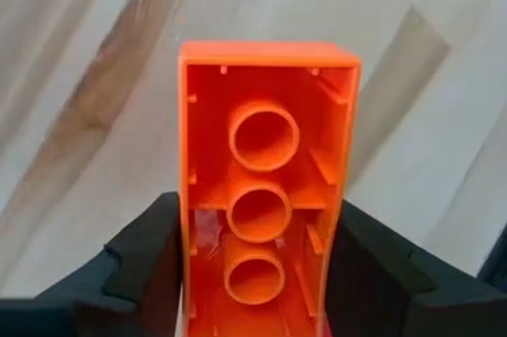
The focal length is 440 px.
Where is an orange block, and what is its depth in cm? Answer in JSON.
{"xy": [267, 90], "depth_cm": 9.0}
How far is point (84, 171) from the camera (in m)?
0.135
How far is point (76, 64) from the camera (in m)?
0.127
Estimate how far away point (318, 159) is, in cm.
9.0
